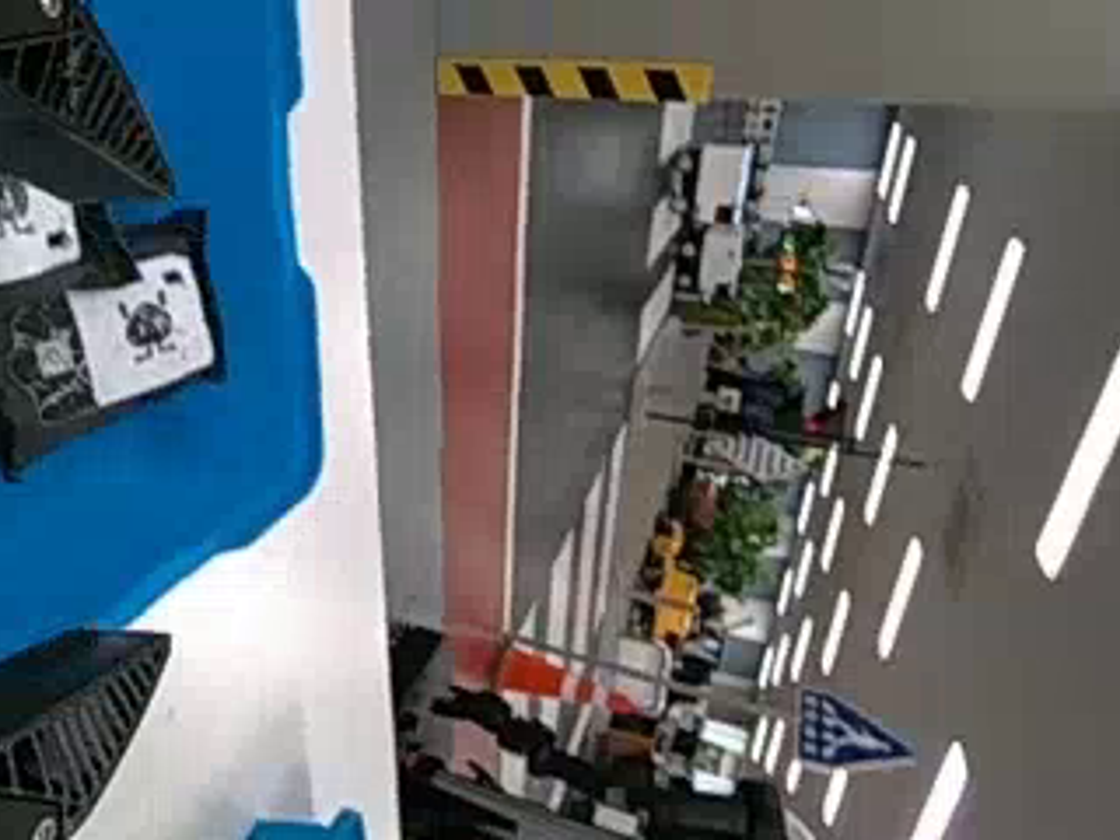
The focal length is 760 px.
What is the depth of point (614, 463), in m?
6.851
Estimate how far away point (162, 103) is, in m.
0.353
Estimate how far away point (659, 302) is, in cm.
825.5
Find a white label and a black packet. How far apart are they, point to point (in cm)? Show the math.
White label: pixel (141, 320), depth ≈ 33.7 cm
Black packet: pixel (19, 365), depth ≈ 29.7 cm
Gap in the image plane ≈ 4.0 cm
Depth gap = 33.7 - 29.7 = 4.0 cm
Total distance = sqrt(gap in the image plane^2 + depth gap^2) = sqrt(4.0^2 + 4.0^2) = 5.7 cm
